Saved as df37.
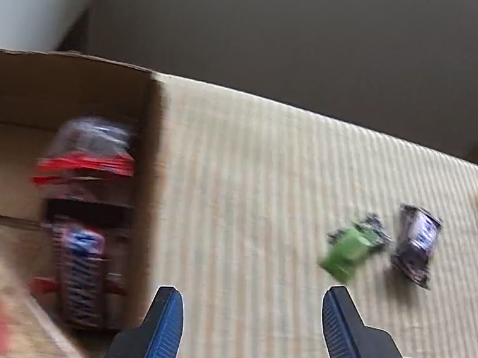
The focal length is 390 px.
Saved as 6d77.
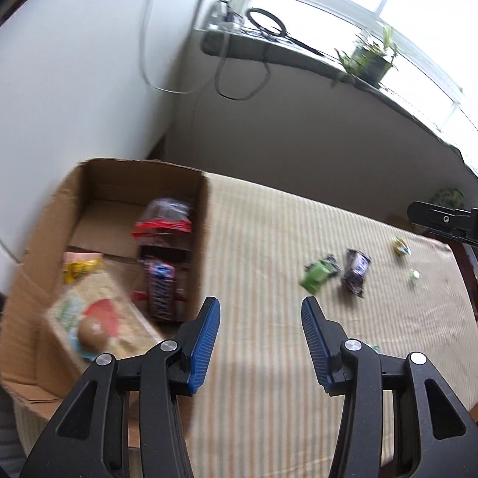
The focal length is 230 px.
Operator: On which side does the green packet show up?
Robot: right
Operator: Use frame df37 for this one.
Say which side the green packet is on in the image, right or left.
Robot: right
